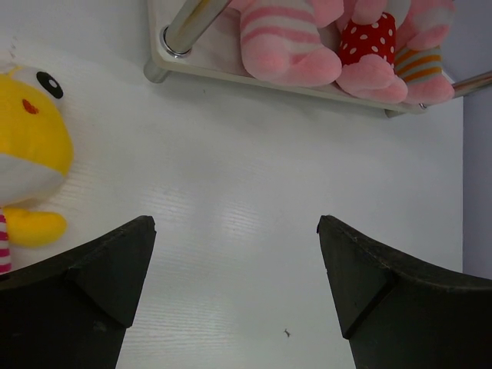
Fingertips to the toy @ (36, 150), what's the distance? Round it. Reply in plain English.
Measured from the fingertips, the toy @ (36, 150) is 15 cm away.
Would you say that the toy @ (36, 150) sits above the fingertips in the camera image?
Yes.
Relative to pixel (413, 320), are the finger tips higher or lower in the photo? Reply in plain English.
The finger tips are higher in the photo.
